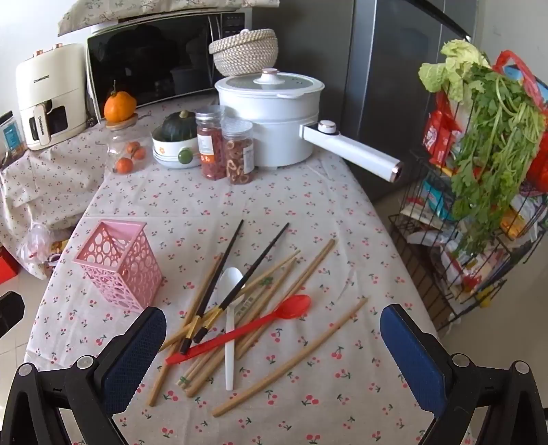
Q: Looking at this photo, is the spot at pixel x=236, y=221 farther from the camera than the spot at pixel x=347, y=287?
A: yep
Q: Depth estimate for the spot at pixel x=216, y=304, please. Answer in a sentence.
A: The camera's distance to the spot at pixel x=216, y=304 comes out to 0.316 meters.
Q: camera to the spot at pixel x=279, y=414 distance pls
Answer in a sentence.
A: In this image, the depth of the spot at pixel x=279, y=414 is roughly 0.214 meters.
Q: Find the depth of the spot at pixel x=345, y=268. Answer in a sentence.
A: Along the camera's viewing axis, the spot at pixel x=345, y=268 is 0.364 meters out.
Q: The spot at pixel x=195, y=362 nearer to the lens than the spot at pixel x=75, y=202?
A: yep
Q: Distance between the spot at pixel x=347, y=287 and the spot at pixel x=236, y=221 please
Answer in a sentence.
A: The distance from the spot at pixel x=347, y=287 to the spot at pixel x=236, y=221 is 0.213 meters.
